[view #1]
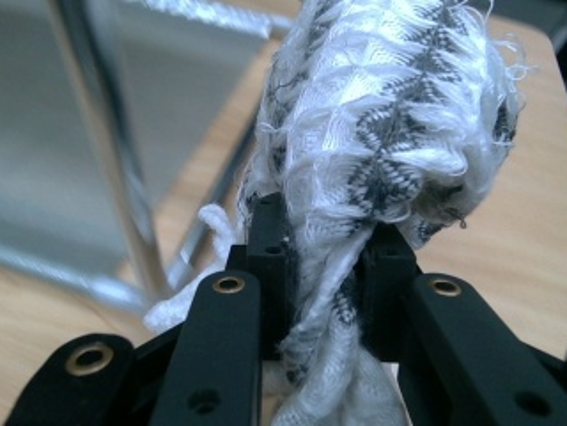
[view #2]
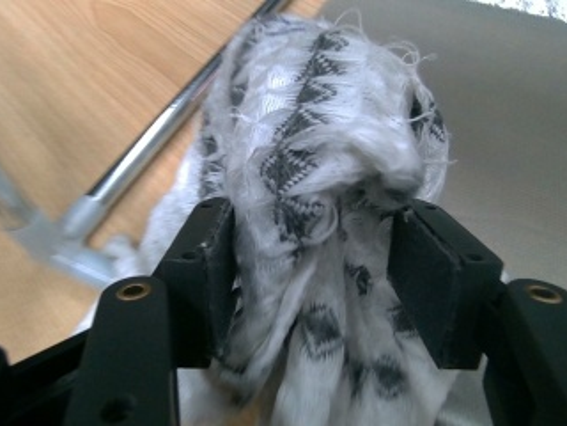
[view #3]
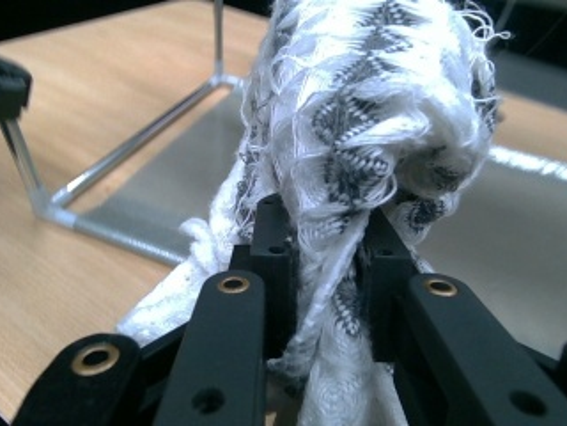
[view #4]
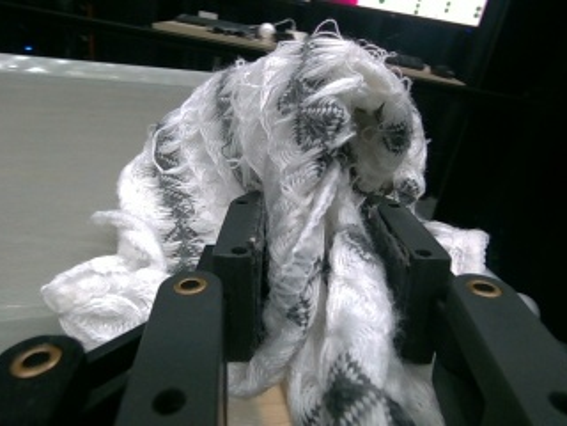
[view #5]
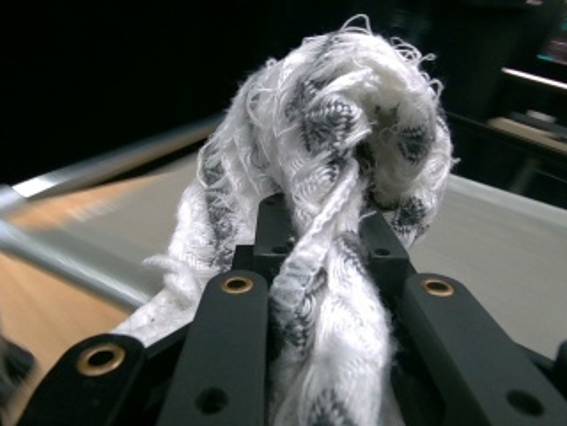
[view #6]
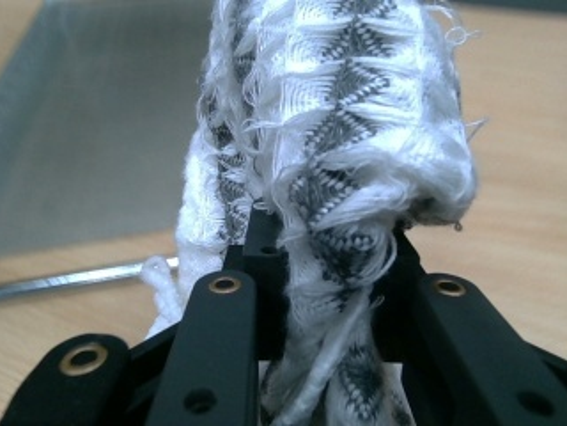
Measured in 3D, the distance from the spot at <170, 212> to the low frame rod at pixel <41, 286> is 3 inches.
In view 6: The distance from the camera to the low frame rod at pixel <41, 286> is 8 inches.
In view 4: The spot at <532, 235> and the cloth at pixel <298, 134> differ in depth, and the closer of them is the cloth at pixel <298, 134>.
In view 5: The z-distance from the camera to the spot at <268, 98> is 4 inches.
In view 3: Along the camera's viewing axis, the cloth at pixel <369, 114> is 3 inches out.
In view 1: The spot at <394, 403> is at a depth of 3 inches.
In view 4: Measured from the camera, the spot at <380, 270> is 3 inches away.
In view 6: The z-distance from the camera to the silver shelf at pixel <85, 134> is 12 inches.
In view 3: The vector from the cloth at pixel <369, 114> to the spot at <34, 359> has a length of 8 inches.
